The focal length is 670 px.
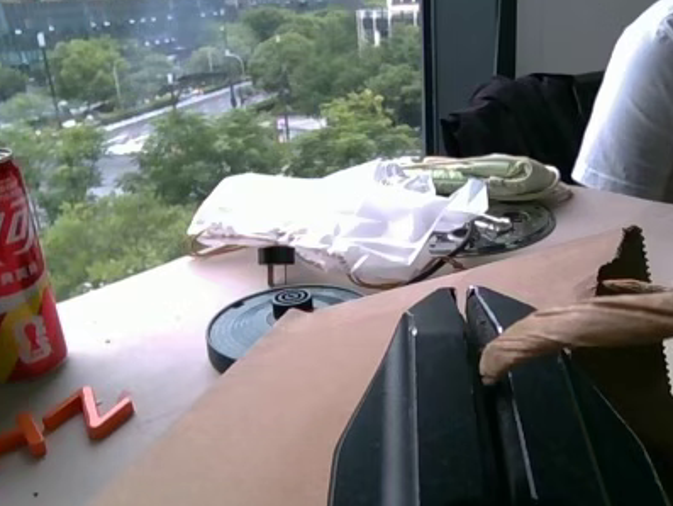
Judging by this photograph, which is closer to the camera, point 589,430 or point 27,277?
point 589,430

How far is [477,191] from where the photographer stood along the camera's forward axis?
1.963 feet

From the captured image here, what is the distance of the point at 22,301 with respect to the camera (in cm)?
44.1

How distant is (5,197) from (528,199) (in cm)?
46.6

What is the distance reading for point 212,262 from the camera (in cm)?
61.3

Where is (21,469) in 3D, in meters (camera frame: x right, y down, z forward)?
(-0.168, 0.117, 0.370)

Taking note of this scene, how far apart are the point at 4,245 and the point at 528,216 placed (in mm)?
443

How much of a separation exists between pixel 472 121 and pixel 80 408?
2.147 ft

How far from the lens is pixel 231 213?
69.4 centimetres

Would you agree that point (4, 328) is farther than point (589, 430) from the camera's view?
Yes

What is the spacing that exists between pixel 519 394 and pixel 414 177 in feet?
2.119

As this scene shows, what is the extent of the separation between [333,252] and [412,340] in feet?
1.684

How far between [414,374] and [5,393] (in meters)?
0.445

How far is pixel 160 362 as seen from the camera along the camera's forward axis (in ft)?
1.543

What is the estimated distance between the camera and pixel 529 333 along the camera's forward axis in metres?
0.068

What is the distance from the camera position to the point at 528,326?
0.069m

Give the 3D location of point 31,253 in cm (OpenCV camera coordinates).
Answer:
(-19.0, 0.1, 43.9)

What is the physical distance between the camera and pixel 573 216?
664 mm

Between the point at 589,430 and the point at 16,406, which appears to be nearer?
the point at 589,430

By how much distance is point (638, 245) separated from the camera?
12.8 cm

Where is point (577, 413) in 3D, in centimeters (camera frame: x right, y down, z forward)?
(2.3, 1.6, 6.2)
